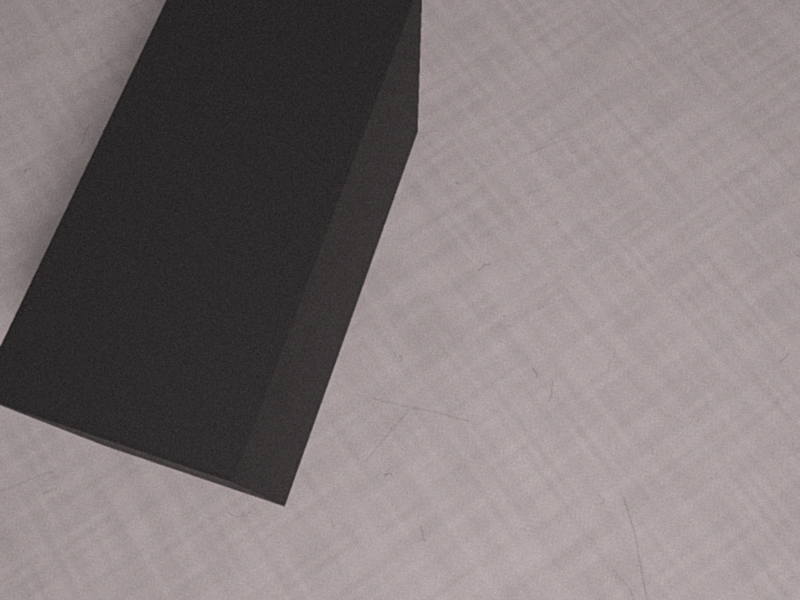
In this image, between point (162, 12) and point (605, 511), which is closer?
point (162, 12)

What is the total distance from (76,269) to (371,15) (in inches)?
3.25

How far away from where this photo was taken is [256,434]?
16.2 cm

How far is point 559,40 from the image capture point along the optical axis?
26.6 cm

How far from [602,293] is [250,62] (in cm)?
11.9

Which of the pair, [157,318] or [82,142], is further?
[82,142]

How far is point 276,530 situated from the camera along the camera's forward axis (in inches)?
8.71

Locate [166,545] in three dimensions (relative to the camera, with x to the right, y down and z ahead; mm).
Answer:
(-61, 64, 220)

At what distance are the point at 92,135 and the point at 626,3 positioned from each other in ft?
0.568

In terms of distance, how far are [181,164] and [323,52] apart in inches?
1.54

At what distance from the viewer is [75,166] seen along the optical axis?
0.831 feet

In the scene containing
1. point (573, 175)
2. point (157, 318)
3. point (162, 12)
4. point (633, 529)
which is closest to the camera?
point (157, 318)

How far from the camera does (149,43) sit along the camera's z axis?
0.182m

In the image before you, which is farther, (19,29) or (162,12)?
(19,29)

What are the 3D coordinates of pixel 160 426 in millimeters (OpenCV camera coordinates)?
(-45, 24, 157)

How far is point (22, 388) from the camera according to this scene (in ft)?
0.522

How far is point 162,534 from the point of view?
22.1cm

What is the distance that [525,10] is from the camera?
0.269 meters

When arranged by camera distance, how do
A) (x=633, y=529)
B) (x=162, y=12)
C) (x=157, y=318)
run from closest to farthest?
1. (x=157, y=318)
2. (x=162, y=12)
3. (x=633, y=529)

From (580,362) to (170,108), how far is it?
5.05 inches

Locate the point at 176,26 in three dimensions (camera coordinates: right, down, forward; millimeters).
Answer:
(-49, -60, 183)

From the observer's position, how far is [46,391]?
0.521 feet

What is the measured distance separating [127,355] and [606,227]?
0.477ft
